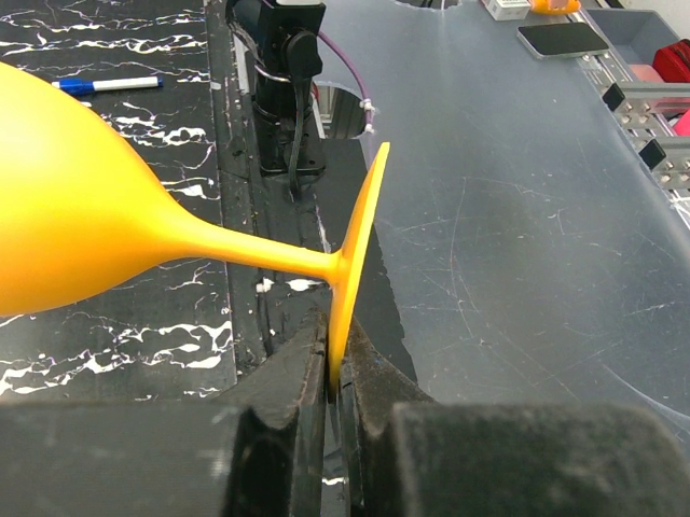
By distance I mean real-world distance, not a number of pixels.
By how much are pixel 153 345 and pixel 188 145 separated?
22.3 centimetres

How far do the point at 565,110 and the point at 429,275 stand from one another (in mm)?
362

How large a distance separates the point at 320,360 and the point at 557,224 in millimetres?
493

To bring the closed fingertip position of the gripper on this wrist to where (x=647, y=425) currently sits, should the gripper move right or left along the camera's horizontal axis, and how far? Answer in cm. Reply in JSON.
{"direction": "right", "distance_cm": 2.6}

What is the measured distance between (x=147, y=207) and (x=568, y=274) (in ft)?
1.524

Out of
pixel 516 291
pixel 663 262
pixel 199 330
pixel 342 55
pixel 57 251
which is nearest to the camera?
pixel 57 251

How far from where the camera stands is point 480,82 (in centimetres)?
64.1

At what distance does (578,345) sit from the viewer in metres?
0.447

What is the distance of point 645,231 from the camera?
547mm

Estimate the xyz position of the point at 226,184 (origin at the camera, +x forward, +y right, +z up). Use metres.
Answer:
(0.477, -0.121, 0.076)

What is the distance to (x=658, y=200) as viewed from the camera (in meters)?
0.579

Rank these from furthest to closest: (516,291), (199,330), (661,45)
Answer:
1. (661,45)
2. (516,291)
3. (199,330)

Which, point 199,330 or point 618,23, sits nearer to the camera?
point 199,330

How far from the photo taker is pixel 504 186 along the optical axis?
542mm

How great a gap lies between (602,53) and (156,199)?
816mm

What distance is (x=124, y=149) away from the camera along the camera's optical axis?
5.27 inches

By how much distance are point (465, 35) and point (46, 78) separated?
55.9cm

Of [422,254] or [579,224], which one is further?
[579,224]

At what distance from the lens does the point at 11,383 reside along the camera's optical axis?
34.0 cm

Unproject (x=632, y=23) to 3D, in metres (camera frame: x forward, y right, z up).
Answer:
(2.235, 1.376, 1.128)

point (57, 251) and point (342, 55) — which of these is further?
point (342, 55)

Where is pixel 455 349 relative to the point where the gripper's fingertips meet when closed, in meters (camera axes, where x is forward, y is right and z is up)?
(0.270, 0.104, -0.063)

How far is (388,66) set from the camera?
0.624 metres

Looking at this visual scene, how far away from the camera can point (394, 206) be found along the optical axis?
0.495 meters

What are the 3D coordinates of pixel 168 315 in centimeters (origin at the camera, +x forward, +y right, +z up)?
(39.0, -14.9, -4.8)

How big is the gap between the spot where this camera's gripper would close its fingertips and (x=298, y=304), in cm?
27.4

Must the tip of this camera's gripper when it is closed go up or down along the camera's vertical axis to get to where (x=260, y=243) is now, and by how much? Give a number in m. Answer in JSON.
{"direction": "up", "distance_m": 0.023}
